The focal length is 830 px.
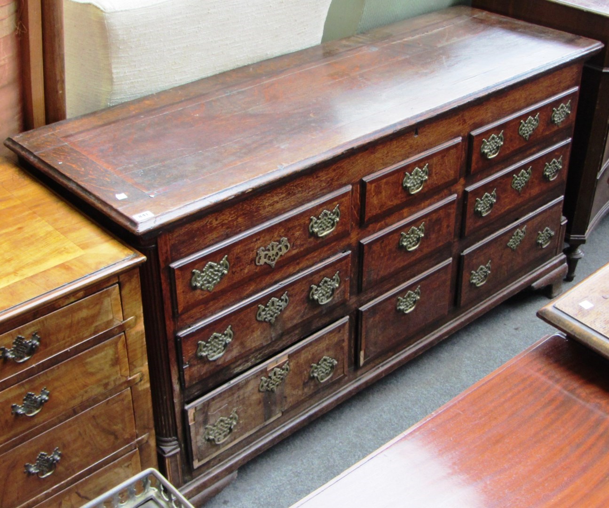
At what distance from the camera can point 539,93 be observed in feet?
7.97

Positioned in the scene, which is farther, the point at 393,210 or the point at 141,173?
the point at 393,210

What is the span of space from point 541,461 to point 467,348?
136 cm

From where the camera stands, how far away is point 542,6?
8.75 feet

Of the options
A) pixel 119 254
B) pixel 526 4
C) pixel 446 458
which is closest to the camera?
pixel 446 458

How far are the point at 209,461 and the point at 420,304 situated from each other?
2.55 ft

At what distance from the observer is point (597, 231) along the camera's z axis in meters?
3.31

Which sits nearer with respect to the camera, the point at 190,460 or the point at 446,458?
the point at 446,458

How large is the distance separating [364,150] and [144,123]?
53cm

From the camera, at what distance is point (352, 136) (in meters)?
1.96

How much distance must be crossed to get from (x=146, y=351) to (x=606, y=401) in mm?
924

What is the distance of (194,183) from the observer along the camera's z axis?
5.73 ft

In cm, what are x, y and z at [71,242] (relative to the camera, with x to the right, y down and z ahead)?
(-46, -2, 164)

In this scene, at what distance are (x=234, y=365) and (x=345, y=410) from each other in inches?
22.2

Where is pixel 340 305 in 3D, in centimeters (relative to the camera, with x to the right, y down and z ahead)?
(9, 13, 217)

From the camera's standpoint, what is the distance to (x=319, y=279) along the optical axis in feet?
6.75

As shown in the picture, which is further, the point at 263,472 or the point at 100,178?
the point at 263,472

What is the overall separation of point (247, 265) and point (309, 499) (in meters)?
0.68

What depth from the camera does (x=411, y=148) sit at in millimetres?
2117

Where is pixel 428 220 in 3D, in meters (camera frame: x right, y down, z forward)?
(0.34, -0.09, 2.28)

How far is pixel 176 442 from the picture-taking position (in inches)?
75.3

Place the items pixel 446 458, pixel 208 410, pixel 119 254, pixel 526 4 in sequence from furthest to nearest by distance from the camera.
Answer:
pixel 526 4
pixel 208 410
pixel 119 254
pixel 446 458

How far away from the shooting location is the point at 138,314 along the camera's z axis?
1.70 meters
